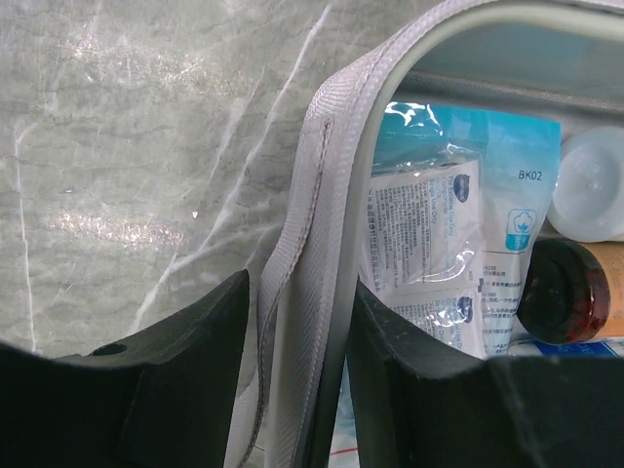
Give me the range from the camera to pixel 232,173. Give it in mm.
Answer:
159 millimeters
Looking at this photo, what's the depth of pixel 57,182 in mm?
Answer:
149 millimeters
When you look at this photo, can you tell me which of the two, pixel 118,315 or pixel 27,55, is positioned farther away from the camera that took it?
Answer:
pixel 118,315
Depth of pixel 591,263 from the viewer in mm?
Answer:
149 millimeters
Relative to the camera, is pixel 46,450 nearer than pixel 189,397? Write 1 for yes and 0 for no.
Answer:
1
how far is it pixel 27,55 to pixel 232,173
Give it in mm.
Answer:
83 millimeters
